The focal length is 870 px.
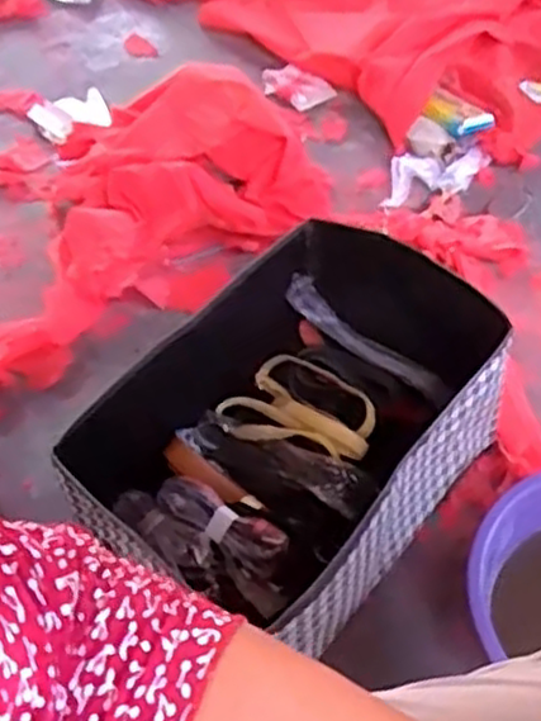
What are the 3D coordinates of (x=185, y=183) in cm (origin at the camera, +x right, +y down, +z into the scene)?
(-11.6, -24.0, 122.2)

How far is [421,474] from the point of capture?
862 mm

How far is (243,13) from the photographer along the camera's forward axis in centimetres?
159.4

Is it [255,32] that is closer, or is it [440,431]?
[440,431]

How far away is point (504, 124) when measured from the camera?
1.37 meters

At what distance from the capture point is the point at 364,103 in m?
1.43

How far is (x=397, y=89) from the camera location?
136.6 cm

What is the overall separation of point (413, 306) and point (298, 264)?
154mm

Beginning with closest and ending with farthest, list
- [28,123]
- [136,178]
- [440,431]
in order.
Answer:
[440,431]
[136,178]
[28,123]

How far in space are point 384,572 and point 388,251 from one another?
376 millimetres

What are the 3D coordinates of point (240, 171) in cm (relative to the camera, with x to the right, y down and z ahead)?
(-4.3, -26.9, 128.6)

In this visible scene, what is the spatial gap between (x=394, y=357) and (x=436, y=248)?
0.755 feet

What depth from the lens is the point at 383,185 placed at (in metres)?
1.30

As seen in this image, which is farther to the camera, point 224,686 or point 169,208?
point 169,208

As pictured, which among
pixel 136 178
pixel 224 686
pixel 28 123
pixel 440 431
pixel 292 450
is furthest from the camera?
pixel 28 123

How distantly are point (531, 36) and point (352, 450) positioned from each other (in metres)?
0.92

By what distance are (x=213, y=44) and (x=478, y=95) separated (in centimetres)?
47.7

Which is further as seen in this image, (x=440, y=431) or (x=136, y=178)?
(x=136, y=178)

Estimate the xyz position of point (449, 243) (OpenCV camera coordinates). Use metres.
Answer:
(0.245, -0.158, 1.206)

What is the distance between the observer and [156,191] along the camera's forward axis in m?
1.21

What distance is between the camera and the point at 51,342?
1141mm

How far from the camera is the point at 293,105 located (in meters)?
1.47

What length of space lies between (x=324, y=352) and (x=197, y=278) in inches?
9.72
